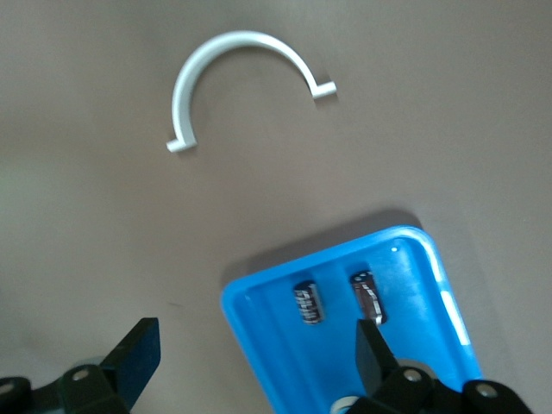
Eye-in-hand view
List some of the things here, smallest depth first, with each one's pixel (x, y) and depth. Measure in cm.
white curved handle: [192, 68], 36.1 cm
black battery: [362, 282], 38.1 cm
black battery: [306, 295], 39.9 cm
blue plastic tray: [301, 368], 46.0 cm

